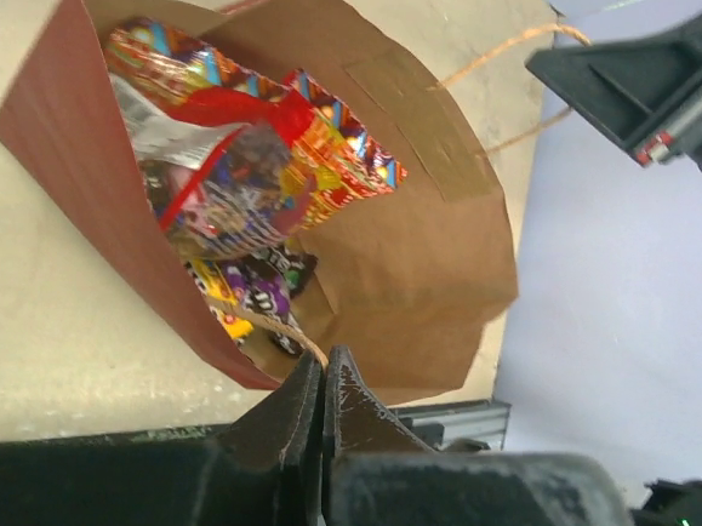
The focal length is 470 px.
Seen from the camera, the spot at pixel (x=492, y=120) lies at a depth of 75.9 centimetres.
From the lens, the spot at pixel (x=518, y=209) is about 83.6 centimetres away.
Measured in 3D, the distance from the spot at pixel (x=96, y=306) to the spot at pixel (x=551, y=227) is 74.3 centimetres.
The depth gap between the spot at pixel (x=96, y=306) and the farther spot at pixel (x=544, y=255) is 44.2 centimetres.
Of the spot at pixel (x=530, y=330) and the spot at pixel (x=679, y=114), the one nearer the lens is the spot at pixel (x=679, y=114).
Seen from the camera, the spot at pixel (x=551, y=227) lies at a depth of 85.5 centimetres.
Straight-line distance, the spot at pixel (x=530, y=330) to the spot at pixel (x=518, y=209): 22.2 centimetres.
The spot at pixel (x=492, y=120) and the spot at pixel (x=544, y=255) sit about 26.7 centimetres from each other.
